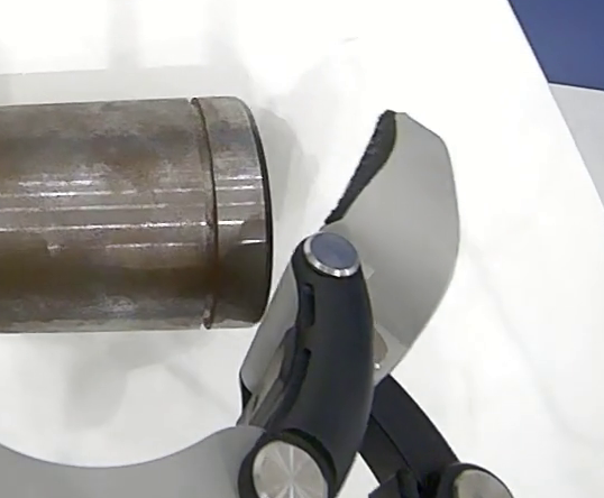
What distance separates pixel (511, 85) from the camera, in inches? 6.7 in
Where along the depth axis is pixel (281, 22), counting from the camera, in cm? 14.3 cm
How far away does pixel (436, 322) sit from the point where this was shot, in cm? 19.1 cm
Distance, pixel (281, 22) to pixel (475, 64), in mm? 57 mm
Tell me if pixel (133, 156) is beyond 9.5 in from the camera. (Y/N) N
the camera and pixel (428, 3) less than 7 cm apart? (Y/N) N
